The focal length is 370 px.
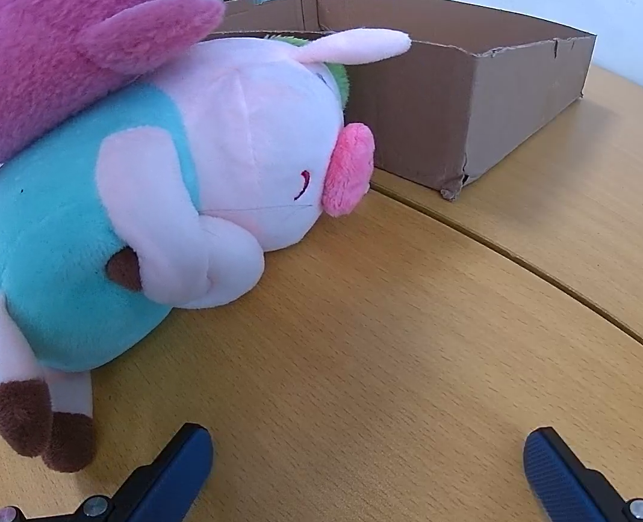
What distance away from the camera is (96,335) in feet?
0.33

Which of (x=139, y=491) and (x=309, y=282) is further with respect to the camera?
(x=309, y=282)

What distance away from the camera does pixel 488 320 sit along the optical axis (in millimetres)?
133

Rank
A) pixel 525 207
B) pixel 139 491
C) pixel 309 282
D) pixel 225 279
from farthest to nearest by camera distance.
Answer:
pixel 525 207 → pixel 309 282 → pixel 225 279 → pixel 139 491

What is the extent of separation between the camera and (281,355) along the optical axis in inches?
5.19

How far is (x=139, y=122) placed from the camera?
0.10 meters

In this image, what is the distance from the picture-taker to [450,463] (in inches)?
3.80

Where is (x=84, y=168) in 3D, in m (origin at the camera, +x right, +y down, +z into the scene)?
(-0.065, -0.028, 0.085)

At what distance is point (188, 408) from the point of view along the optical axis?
119 mm

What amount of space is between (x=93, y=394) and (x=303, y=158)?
0.408ft

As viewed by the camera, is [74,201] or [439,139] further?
[439,139]

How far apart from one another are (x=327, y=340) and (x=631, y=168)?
0.29 meters

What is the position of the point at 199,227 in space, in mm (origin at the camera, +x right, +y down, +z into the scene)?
(-36, -11, 107)

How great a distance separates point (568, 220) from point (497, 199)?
0.141 feet

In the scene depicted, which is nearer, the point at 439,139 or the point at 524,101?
the point at 439,139

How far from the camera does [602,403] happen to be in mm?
100

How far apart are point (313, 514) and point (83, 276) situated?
9.6cm

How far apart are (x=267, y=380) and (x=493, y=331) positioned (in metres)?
0.09

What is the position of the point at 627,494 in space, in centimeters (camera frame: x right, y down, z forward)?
(10.3, 7.6, 7.4)

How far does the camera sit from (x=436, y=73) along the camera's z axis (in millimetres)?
149

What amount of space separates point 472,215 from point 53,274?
0.18 meters

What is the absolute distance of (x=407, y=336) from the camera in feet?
0.43

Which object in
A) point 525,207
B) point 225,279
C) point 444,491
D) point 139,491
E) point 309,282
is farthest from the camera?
point 525,207
